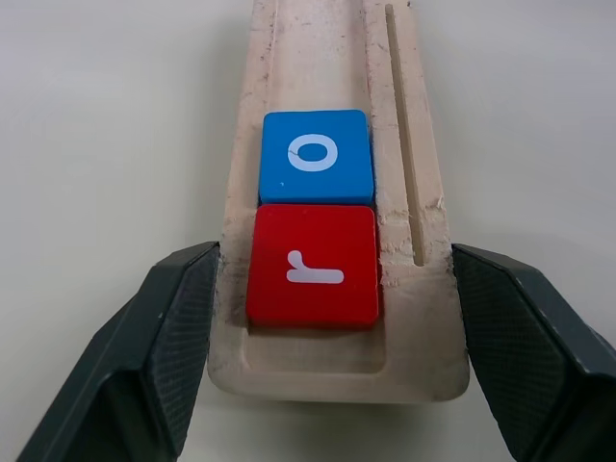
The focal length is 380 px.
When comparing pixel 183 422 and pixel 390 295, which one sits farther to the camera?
pixel 390 295

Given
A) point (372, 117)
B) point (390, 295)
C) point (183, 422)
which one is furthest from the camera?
point (372, 117)

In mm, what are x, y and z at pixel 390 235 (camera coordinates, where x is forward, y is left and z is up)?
(99, -21, -1)

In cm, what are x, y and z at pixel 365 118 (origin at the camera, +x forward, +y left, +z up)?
(11.1, -1.7, 3.3)

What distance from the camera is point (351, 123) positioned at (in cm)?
11.0

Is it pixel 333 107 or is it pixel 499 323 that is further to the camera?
pixel 333 107

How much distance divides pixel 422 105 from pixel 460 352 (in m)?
0.07

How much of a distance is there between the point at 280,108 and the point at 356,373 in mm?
86

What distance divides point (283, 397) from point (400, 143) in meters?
0.08

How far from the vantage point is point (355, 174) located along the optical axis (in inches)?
4.03

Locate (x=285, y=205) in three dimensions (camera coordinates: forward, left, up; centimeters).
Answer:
(10.0, 0.6, 0.7)

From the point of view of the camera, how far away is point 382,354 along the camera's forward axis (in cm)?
8.8

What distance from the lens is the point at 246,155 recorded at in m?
0.12

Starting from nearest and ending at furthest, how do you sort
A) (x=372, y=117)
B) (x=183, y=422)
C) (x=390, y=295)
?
1. (x=183, y=422)
2. (x=390, y=295)
3. (x=372, y=117)

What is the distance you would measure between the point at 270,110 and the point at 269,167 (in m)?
0.03

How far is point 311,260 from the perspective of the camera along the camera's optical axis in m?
0.09

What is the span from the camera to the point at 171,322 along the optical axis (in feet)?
0.22

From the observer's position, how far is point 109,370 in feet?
0.19

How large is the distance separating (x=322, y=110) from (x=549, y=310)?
7.9cm

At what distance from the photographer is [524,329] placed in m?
0.07

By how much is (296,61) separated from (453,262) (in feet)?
0.29

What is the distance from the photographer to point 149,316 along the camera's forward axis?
0.212 feet
